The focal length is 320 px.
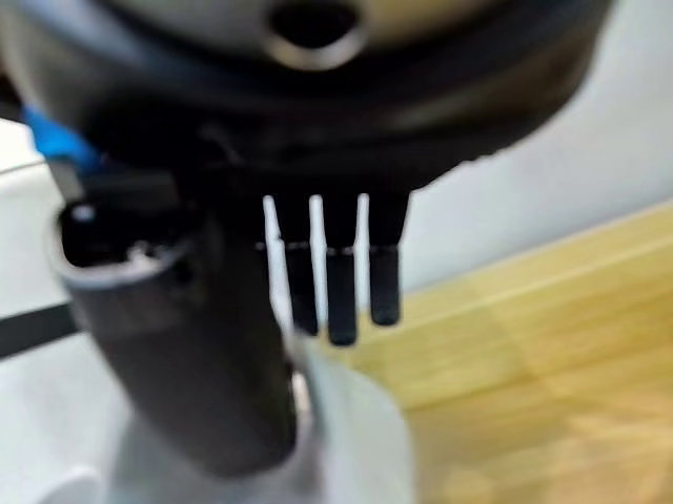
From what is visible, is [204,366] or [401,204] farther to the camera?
[401,204]

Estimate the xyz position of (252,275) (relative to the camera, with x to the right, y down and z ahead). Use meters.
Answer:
(-0.020, 0.003, 0.077)

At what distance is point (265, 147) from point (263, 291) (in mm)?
37

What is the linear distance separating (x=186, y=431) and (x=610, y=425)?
0.168 m

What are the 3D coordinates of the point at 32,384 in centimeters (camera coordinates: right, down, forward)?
(-18.6, 7.5, 19.3)

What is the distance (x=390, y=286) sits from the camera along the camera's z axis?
12.2cm

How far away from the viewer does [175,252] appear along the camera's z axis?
61mm

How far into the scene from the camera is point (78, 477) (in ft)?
0.508

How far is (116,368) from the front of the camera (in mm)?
69

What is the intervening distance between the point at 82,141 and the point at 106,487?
16.4cm

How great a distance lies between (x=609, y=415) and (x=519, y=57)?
166 millimetres

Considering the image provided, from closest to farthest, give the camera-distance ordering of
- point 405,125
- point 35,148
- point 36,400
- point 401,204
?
point 405,125
point 35,148
point 401,204
point 36,400

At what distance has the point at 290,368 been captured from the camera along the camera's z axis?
10.3cm

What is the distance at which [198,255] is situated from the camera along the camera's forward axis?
63 mm

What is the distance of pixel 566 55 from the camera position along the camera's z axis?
5.0 cm

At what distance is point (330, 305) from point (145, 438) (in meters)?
0.114

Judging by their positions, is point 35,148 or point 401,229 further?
point 401,229

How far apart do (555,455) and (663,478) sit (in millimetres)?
35

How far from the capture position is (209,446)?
0.301 feet

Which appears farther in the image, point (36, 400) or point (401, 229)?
point (36, 400)

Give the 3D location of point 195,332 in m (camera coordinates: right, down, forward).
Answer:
(-0.028, 0.014, 0.065)

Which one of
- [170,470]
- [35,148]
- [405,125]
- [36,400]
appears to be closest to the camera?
[405,125]

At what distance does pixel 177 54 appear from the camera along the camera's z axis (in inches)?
1.76
